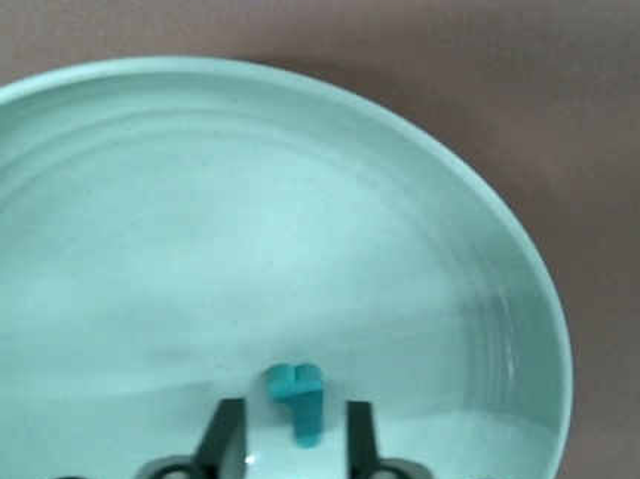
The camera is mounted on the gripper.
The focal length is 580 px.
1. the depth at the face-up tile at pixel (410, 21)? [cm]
This image doesn't seem to have a face-up tile in it.
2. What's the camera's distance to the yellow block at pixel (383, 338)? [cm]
No yellow block in view, so I can't say.
3. What's the depth of the point at (174, 326) in this frame? [cm]
16.6 centimeters
4. Where in the image do you see a green plate, and how far from the camera (in cm)?
(80, 242), 15.5 centimeters
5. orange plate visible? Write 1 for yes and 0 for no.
0
